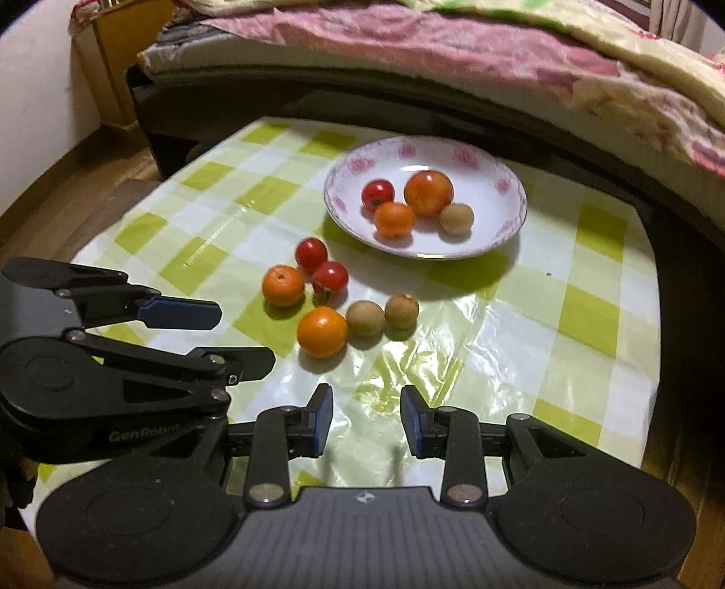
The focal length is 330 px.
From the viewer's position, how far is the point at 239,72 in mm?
441

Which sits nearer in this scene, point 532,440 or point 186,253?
point 532,440

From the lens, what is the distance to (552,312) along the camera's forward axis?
0.787ft

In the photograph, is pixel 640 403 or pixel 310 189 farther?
pixel 310 189

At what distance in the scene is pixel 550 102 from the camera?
0.813ft

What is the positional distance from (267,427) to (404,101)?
395 mm

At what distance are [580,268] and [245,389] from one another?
29.9cm

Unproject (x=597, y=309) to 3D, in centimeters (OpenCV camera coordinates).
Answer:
(19.7, -0.4, 23.7)

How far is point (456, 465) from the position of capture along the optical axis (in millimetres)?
68

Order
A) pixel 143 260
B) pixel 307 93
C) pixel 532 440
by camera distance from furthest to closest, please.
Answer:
1. pixel 307 93
2. pixel 143 260
3. pixel 532 440

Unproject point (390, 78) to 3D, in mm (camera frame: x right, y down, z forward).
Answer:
(32, -290, 339)

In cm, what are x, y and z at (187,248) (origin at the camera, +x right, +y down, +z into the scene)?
(-17.9, -6.7, 30.3)

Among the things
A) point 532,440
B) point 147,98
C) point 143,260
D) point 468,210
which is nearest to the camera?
point 532,440

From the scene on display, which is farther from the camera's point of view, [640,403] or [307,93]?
[307,93]

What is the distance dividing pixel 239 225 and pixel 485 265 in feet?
0.785

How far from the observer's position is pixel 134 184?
43.4cm

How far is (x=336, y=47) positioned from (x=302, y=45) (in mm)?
68

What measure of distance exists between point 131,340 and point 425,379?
0.813 feet

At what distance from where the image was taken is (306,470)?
19.1 cm

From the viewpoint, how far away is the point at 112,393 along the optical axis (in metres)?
0.083

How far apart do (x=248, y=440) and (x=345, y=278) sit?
17.6cm

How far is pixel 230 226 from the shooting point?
317 millimetres

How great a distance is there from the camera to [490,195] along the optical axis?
302 millimetres
